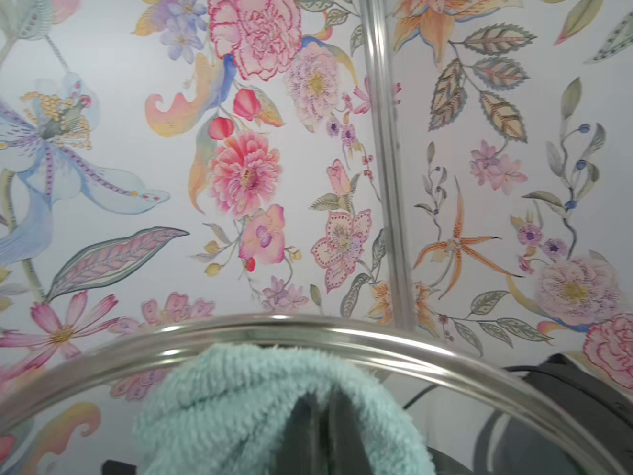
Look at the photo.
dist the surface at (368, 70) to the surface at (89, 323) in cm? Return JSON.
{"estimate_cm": 60.8}
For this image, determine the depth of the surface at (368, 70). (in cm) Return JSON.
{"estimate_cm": 63.5}
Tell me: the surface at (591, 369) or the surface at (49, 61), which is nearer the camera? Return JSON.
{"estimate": "surface at (49, 61)"}
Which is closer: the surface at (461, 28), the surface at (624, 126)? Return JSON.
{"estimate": "surface at (624, 126)"}
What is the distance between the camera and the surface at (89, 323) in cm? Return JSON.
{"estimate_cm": 40.0}
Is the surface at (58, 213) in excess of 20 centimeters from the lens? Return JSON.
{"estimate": true}
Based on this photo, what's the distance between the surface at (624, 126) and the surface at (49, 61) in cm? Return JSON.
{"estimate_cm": 69.5}
